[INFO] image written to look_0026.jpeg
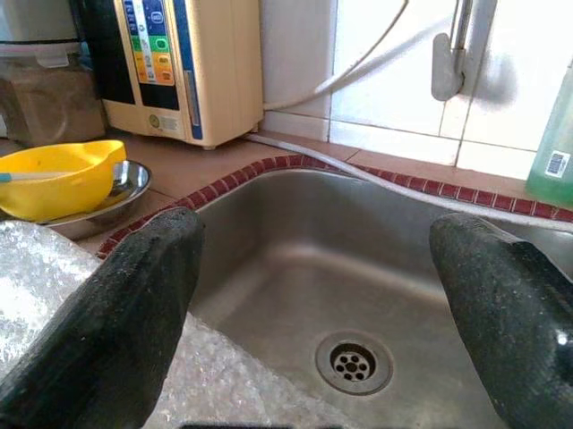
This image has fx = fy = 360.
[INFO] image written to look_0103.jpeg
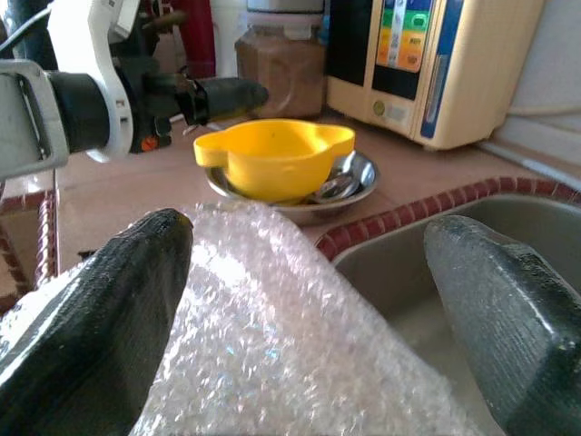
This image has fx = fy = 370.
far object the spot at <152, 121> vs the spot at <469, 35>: The spot at <469, 35>
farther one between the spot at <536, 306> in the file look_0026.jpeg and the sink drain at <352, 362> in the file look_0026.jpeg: The sink drain at <352, 362> in the file look_0026.jpeg
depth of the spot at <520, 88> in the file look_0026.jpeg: 40.7 cm
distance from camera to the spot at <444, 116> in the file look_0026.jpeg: 46.0 cm
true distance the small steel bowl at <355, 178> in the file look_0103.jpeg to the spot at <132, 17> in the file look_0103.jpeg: 21.6 cm
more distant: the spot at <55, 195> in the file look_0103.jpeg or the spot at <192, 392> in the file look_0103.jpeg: The spot at <55, 195> in the file look_0103.jpeg
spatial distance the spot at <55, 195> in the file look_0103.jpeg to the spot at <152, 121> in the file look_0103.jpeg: 18.3 cm
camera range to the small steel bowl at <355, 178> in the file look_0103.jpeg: 33.6 cm
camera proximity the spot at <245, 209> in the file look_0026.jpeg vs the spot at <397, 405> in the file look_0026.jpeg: The spot at <397, 405> in the file look_0026.jpeg
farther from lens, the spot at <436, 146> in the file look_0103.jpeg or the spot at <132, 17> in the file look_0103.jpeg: The spot at <436, 146> in the file look_0103.jpeg
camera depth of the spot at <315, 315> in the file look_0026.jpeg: 45.6 cm
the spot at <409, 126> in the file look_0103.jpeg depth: 42.9 cm
